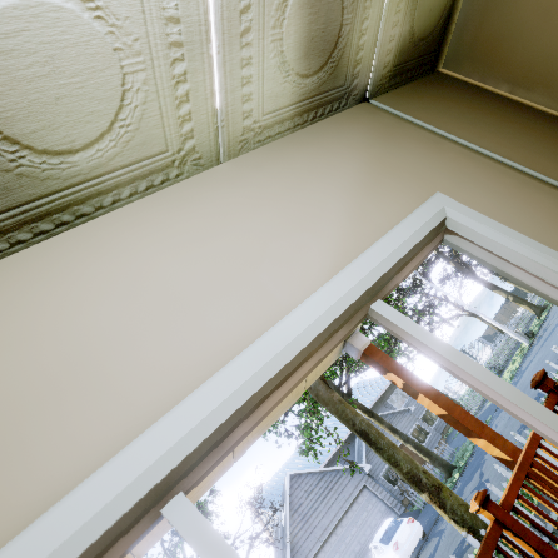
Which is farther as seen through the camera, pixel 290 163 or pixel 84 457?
pixel 290 163

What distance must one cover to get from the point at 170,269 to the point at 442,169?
4.02ft

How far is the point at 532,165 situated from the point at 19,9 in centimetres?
193

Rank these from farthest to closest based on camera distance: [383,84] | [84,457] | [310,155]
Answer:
[383,84]
[310,155]
[84,457]

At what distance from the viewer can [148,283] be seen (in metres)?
1.17

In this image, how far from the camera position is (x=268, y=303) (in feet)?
3.71

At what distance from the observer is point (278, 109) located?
1.69m

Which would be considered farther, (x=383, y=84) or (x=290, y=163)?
(x=383, y=84)

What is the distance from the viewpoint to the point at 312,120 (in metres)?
1.89

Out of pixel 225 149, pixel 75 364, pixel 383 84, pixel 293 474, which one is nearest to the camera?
pixel 75 364

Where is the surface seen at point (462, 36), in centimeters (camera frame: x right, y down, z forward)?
(115, -151, 244)

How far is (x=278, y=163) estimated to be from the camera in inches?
64.9

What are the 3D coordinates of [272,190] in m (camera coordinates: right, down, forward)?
(-0.02, -0.33, 1.51)

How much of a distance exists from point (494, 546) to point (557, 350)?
272 inches

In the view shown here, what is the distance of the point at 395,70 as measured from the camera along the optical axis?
7.23 feet

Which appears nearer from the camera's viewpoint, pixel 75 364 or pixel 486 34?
pixel 75 364

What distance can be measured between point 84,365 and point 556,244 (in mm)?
1559

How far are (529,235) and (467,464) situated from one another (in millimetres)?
19175

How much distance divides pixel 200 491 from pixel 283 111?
3160 mm

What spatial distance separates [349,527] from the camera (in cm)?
2053

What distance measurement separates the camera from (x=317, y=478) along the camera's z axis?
72.6 ft

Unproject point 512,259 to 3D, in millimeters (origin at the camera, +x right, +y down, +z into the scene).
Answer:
(839, -69, 1351)

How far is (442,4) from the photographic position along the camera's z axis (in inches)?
86.3
